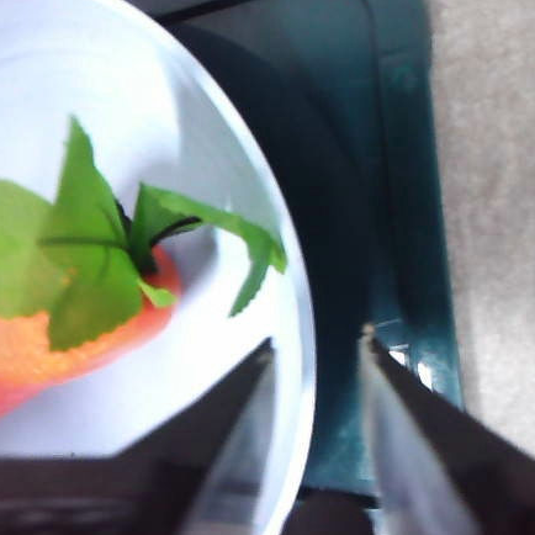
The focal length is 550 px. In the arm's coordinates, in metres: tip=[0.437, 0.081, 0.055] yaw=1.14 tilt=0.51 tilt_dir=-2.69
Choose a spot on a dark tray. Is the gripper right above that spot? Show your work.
Dark tray: pixel (313, 38)
Where the gripper would land: (323, 377)
Error right in the image ≈ -0.013 m
Error up in the image ≈ 0.081 m
Image right, in the arm's axes = (cos(yaw), sin(yaw)) = (cos(1.14), sin(1.14)) = (0.418, 0.909)
Image up, in the arm's axes = (-sin(yaw), cos(yaw)) = (-0.909, 0.418)
Move = error right × image right + error up × image up = -0.013 × (0.418, 0.909) + 0.081 × (-0.909, 0.418) = (-0.079, 0.022) m
Goal = tip + move = (0.437, 0.081) + (-0.079, 0.022) = (0.358, 0.103) m
Length of the move = √((-0.079)² + 0.022²) = 0.082 m
Lined up (within 0.02 m)? 0.082 ≥ 0.02, so no
